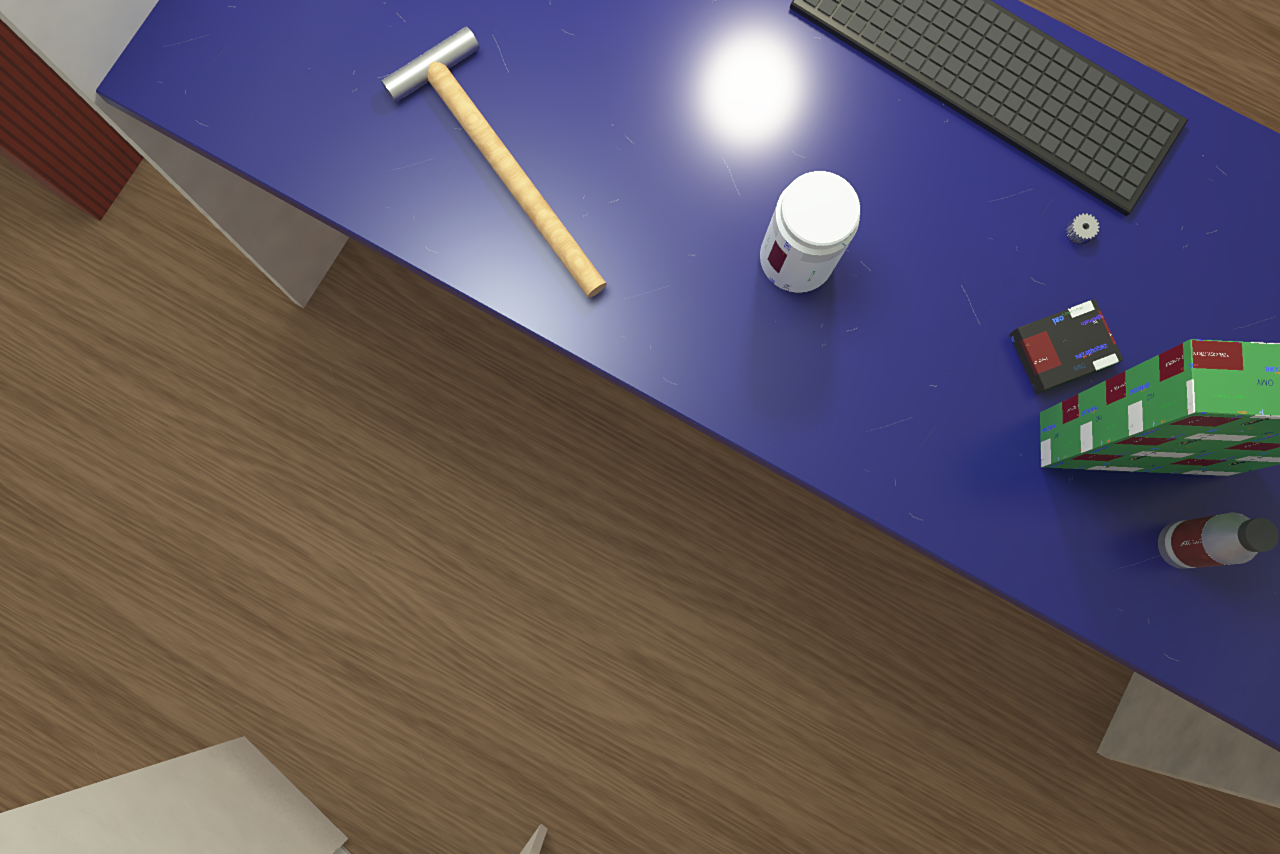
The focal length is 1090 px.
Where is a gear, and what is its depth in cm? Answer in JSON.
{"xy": [1082, 229], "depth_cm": 116.0}
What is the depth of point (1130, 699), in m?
1.863
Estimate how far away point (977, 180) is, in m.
1.188
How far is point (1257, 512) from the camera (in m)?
1.130
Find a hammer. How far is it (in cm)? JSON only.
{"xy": [492, 147], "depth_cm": 115.7}
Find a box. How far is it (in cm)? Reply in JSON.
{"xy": [1174, 414], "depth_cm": 86.1}
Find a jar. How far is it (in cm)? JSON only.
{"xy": [809, 231], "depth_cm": 102.0}
